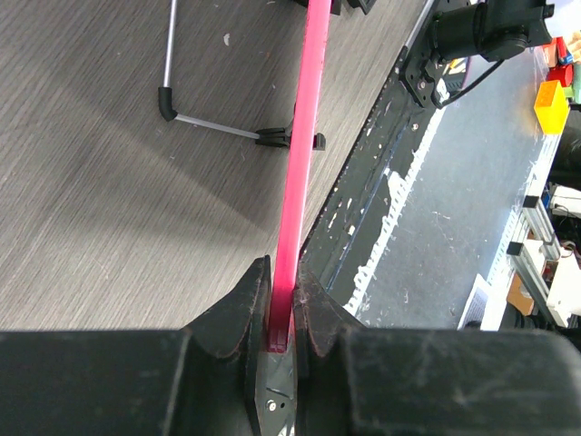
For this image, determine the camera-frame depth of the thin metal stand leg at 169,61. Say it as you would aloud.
Three hundred ten millimetres.
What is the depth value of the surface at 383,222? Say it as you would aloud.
Five hundred twenty-one millimetres.
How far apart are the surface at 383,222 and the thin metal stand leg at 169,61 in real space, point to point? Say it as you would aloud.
Three hundred thirty-one millimetres.
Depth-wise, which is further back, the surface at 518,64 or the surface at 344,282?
The surface at 518,64.
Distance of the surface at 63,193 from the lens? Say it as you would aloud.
Two hundred seventy-two millimetres.
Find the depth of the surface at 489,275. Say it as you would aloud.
Seven hundred sixty-six millimetres.
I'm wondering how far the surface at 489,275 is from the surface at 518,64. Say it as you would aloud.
Four hundred seven millimetres.
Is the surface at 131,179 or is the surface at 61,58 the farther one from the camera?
The surface at 131,179.
